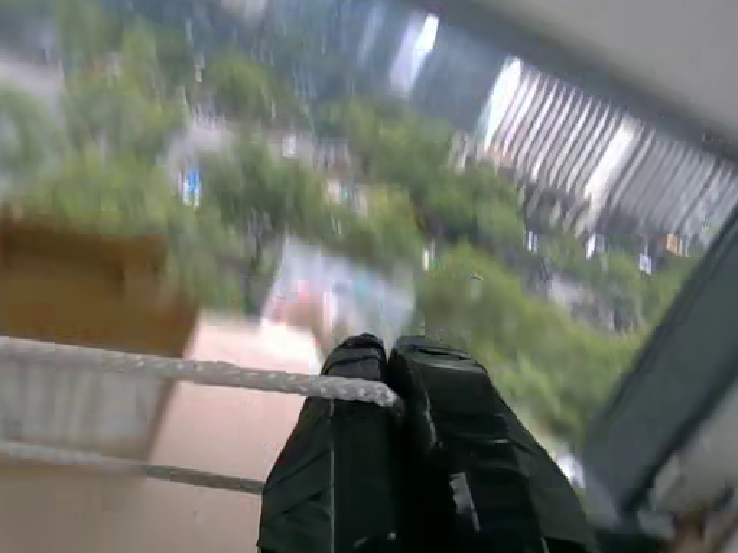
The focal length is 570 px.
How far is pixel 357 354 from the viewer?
83 millimetres

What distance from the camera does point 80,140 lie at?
0.813 meters

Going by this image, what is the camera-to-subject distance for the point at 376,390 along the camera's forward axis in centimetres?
6.9

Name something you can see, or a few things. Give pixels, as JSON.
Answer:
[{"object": "white cord", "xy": [88, 355]}]

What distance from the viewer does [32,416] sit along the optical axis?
0.323 metres

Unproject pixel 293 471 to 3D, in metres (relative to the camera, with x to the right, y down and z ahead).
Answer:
(-0.008, 0.021, 0.060)

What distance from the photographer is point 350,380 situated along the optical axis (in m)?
0.069

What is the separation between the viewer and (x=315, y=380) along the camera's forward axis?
0.069m

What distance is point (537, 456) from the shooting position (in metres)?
0.063

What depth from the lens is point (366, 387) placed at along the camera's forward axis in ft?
0.224

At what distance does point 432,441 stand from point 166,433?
398 mm

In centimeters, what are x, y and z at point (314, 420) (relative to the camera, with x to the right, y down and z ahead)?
(-0.7, 1.7, 6.7)
